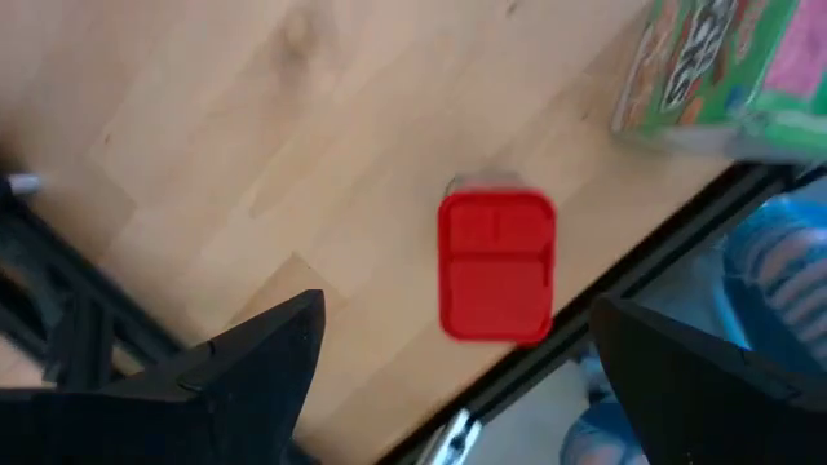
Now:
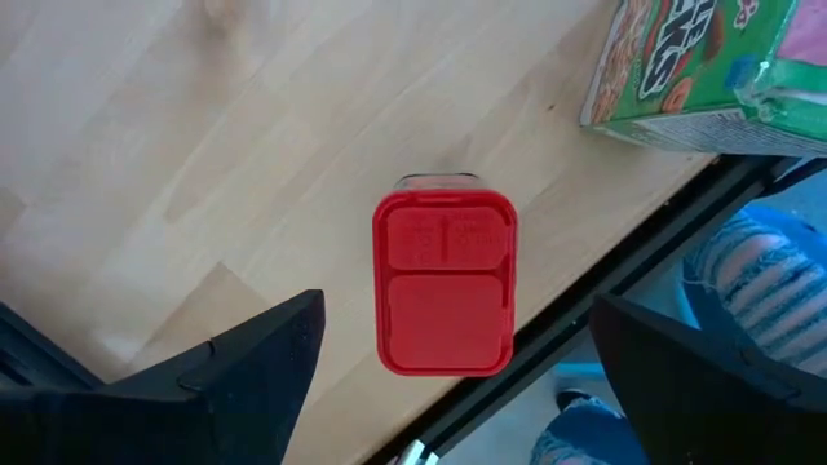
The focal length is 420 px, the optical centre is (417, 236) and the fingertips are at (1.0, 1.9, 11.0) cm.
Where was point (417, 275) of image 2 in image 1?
[474, 257]
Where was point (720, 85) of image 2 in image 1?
[722, 106]
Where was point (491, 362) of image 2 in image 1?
[536, 330]
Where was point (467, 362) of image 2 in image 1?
[514, 330]
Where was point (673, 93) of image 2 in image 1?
[688, 109]
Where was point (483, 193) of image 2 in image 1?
[529, 193]
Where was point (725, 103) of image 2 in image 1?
[725, 122]
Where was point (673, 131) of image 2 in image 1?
[689, 140]
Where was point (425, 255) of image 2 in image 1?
[481, 241]
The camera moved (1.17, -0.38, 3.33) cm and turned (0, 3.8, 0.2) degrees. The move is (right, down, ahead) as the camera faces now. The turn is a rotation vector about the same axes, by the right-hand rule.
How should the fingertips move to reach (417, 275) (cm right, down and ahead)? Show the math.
Match in image 1: (474, 257)
Lens distortion: small
Without the rotation = (474, 257) rotated by (0, -3.8, -0.2) degrees = (446, 257)
Shift in x = 446 − 417 = 29 px
Pixels from centre = 446 − 417 = 29 px
Depth = (focal length × move right − pixels from centre × move ahead) / shift = (420 × 1.17 − 29 × 3.33) / 29 = (491.4 − 96.57) / 29 = 394.83 / 29 = 13.6 cm
Right of the camera = (x − centre x) × depth / focal length = (417 − 417) × 13.6 / 420 = 0.0 cm
Down from the camera = (y − centre y) × depth / focal length = (275 − 236) × 13.6 / 420 = 1.3 cm
From the fingertips = (right, down, depth) − fingertips = (0.0, 1.3, 13.6) − (1.0, 1.9, 11.0) = (-1.0, -0.6, 2.6) cm
Would the fingertips close on that exact spot? no
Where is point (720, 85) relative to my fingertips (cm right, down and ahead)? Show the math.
Match in image 1: (722, 106)
Lens distortion: small
Without the rotation = (722, 106) rotated by (0, -3.8, -0.2) degrees = (681, 111)
Shift in x = 681 − 720 = -39 px
Pixels from centre = 681 − 417 = 264 px
Depth = (focal length × move right − pixels from centre × move ahead) / shift = (420 × 1.17 − 264 × 3.33) / (-39) = (491.4 − 879.12) / (-39) = -387.72 / (-39) = 9.9 cm
Right of the camera = (x − centre x) × depth / focal length = (720 − 417) × 9.9 / 420 = 7.1 cm
Down from the camera = (y − centre y) × depth / focal length = (85 − 236) × 9.9 / 420 = -3.6 cm
From the fingertips = (right, down, depth) − fingertips = (7.1, -3.6, 9.9) − (1.0, 1.9, 11.0) = (6.1, -5.5, -1.1) cm
Would the fingertips close on that exact spot? no
